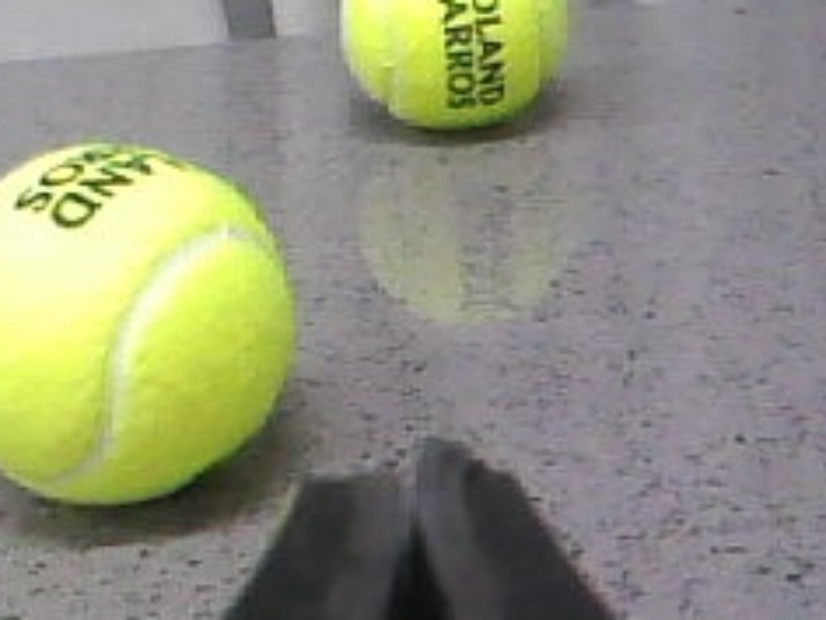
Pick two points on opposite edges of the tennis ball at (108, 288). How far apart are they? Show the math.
Real size ≈ 6.7 cm
Endpoints: (108, 145), (108, 502)
Apparent size = 502 - 145 = 357 px
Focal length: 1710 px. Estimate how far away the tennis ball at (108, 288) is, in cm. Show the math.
Distance = focal length × real size / apparent size = 1710 × 6.7 / 357 = 32.1 cm
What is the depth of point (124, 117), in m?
0.578
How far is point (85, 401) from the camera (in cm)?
30.3
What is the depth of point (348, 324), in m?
0.405
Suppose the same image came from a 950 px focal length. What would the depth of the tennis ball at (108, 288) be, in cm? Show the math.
Distance = focal length × real size / apparent size = 950 × 6.7 / 357 = 17.8 cm
